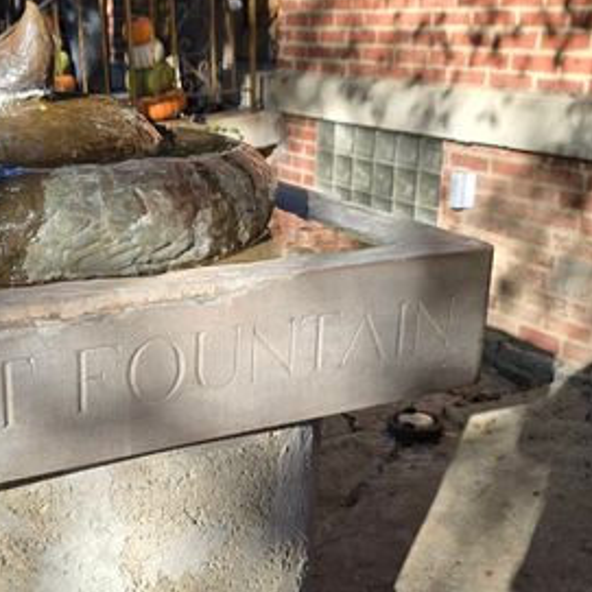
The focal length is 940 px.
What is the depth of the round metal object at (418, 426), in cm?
385.4
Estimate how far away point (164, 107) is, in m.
6.02
